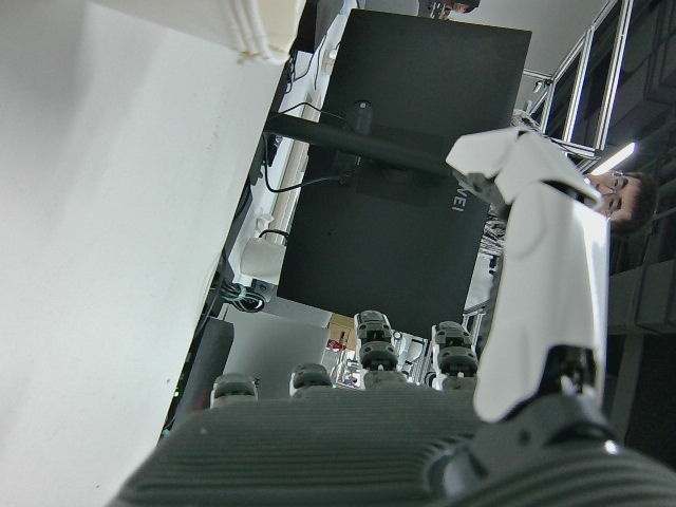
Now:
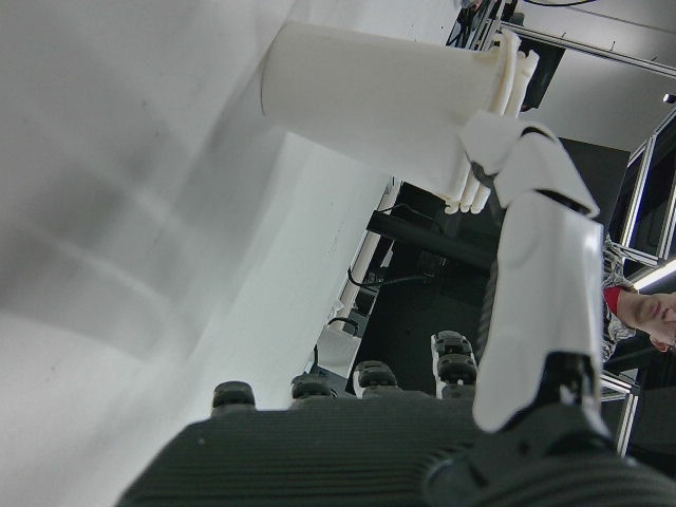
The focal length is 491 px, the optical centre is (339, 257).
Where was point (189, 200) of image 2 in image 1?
out of view
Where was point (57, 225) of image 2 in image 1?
out of view
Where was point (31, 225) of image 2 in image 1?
out of view
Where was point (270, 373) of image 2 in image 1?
[160, 270]
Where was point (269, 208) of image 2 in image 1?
[93, 88]
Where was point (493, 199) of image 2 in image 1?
on the gripper
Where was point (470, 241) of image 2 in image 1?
[382, 136]
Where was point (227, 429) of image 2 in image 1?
on the gripper
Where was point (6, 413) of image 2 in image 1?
out of view
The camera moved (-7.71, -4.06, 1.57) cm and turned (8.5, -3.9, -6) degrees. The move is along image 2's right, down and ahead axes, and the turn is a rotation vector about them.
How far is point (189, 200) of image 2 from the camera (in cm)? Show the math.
Match in image 1: out of view, so can't triangulate
Depth by eye ≈ 21.4 cm
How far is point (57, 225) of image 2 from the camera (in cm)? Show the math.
Match in image 1: out of view, so can't triangulate
Depth by eye ≈ 14.8 cm
